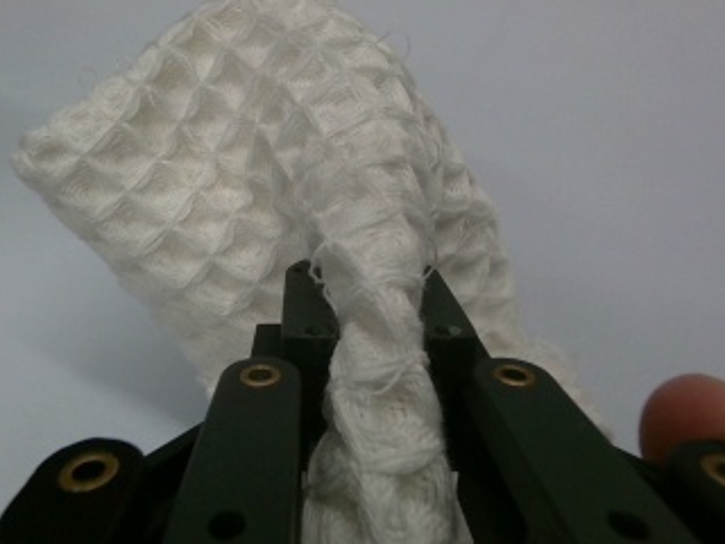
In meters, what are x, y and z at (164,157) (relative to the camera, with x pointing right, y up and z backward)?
(-0.048, 0.027, -0.114)

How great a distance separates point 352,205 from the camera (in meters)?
0.09

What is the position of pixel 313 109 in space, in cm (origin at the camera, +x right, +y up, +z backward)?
(-1.0, 3.2, -9.6)

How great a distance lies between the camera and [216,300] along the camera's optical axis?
0.371ft

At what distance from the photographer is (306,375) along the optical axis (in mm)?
77

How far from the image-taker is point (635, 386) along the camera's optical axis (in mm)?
141

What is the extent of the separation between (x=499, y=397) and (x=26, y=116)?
0.913 ft

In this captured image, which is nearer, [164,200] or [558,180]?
[164,200]

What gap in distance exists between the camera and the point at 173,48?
0.11 meters

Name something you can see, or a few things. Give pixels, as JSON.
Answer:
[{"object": "cloth", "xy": [293, 205]}]

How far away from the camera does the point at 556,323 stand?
0.15 m

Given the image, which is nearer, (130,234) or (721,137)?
(130,234)

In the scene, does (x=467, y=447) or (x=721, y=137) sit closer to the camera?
(x=467, y=447)

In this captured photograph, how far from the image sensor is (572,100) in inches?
8.48

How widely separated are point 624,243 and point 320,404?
0.13m

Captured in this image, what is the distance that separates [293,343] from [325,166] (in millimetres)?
33

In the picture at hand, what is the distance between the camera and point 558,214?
7.03 inches

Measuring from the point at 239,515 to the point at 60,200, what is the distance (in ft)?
0.29
